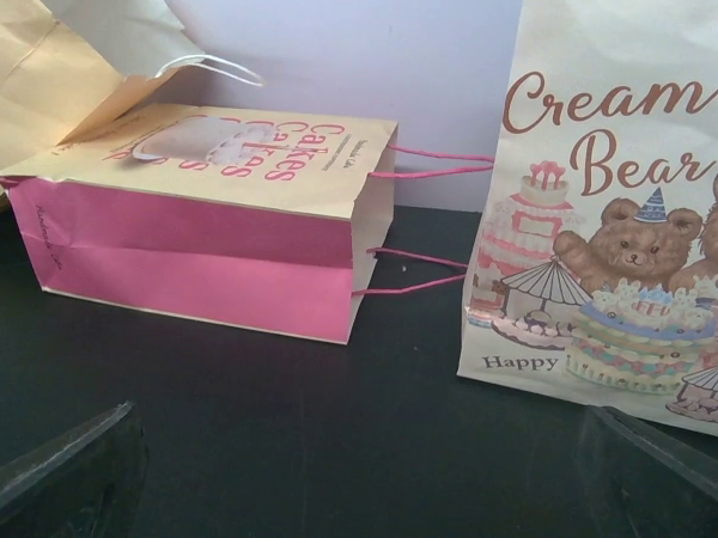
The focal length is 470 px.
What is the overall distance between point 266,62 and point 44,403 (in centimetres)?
42.5

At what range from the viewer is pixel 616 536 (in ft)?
0.271

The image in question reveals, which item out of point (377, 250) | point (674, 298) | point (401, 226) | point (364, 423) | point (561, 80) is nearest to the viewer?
point (561, 80)

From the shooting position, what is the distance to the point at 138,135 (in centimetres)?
41.7

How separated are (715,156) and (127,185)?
0.332m

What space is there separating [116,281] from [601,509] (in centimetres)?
36.8

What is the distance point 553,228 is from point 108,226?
30.0cm

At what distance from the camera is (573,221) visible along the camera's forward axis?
0.239 meters

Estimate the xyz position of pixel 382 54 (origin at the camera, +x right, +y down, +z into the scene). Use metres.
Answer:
(0.026, -0.238, 0.519)

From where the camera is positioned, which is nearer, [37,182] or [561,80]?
[561,80]

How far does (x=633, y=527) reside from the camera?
0.263 ft

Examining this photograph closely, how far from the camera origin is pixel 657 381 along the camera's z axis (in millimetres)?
269

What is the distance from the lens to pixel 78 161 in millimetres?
352

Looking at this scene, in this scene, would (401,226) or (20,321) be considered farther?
(401,226)

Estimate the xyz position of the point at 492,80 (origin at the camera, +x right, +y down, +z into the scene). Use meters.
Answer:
(0.146, -0.206, 0.514)

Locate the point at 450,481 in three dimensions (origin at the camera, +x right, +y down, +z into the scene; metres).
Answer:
(0.049, 0.115, 0.252)

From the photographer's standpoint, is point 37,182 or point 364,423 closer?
point 364,423

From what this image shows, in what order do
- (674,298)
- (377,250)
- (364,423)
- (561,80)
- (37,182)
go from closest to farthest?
1. (561,80)
2. (674,298)
3. (364,423)
4. (37,182)
5. (377,250)

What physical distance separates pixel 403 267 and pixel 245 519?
0.266 metres

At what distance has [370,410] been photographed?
29.3 cm

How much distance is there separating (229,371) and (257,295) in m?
0.059

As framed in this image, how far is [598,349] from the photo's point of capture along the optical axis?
0.271 m

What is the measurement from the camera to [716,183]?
210 millimetres
